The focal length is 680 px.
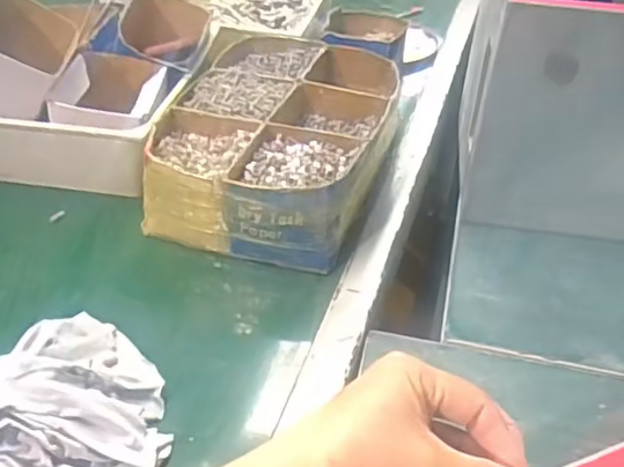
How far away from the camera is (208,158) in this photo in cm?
88.1

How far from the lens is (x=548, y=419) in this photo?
0.690m

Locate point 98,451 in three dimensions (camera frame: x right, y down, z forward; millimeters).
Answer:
(-185, 189, 598)

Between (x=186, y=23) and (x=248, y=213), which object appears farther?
(x=186, y=23)

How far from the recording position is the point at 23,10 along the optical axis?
0.939 meters

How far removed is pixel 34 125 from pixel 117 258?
22.2 centimetres

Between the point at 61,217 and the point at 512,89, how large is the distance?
1.958 feet

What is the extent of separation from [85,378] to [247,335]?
19.1 centimetres

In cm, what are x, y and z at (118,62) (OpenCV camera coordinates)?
(-27.9, -24.6, 99.4)

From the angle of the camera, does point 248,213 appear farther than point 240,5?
No

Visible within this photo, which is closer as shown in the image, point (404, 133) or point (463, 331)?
point (463, 331)

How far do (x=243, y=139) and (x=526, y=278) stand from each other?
40.5 cm

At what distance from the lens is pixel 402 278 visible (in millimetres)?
919

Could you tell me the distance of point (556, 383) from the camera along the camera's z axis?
727mm

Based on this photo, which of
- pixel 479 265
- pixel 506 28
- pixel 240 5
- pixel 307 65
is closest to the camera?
pixel 506 28

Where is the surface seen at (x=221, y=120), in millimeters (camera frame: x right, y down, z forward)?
(-120, -150, 911)

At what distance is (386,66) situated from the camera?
1.060 meters

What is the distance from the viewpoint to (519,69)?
0.801 meters

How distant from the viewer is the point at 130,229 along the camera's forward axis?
35.29 inches

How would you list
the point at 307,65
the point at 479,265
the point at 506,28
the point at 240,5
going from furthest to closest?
the point at 240,5 → the point at 307,65 → the point at 479,265 → the point at 506,28

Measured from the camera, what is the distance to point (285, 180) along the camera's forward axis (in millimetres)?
823

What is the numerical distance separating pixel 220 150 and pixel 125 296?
228 mm

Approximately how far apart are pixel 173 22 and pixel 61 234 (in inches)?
16.16
